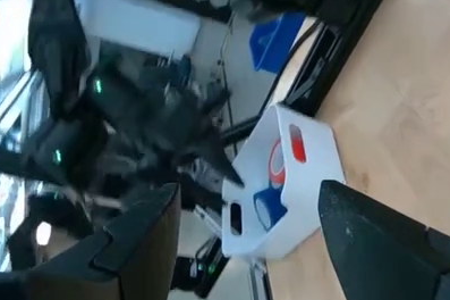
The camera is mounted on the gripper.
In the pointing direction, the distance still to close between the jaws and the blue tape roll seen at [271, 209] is 0.328 m.
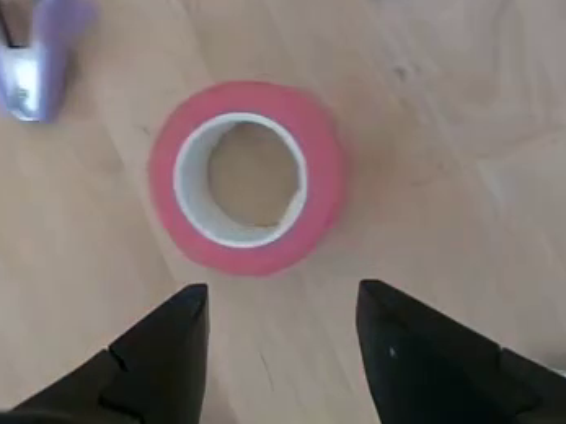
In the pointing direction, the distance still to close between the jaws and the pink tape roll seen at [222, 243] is 0.060 m.
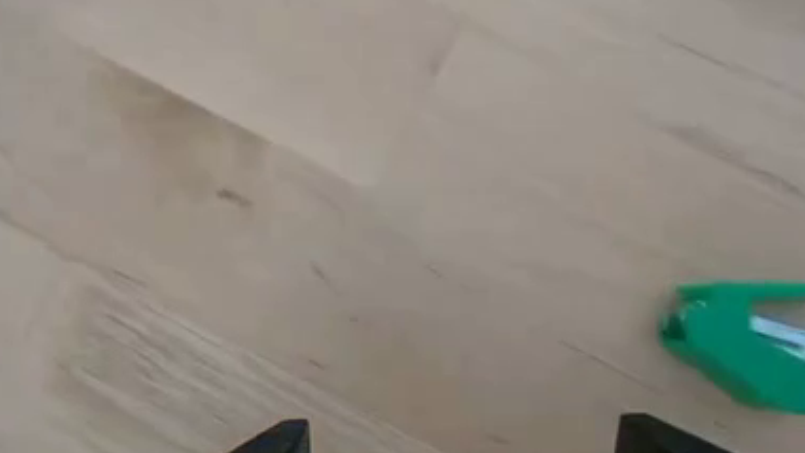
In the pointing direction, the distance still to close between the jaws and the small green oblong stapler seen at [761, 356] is 0.042 m.
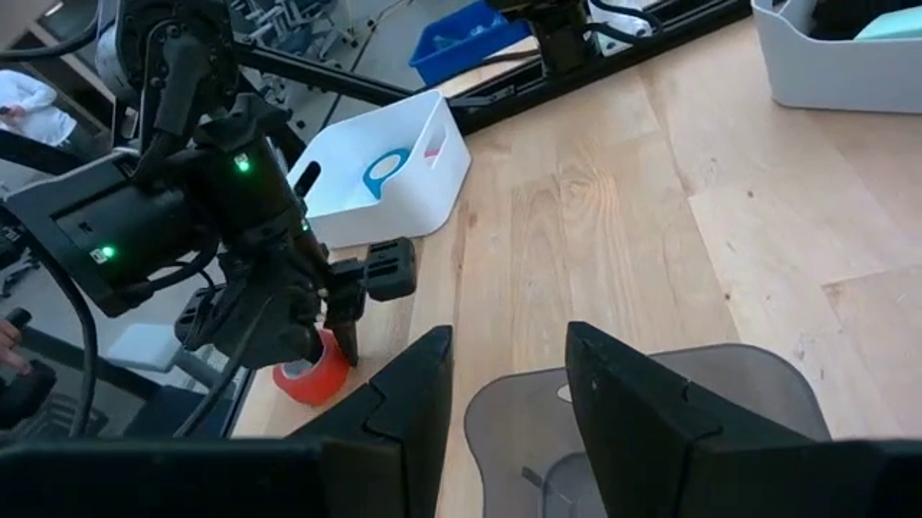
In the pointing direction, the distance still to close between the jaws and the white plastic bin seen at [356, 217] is 0.363 m.
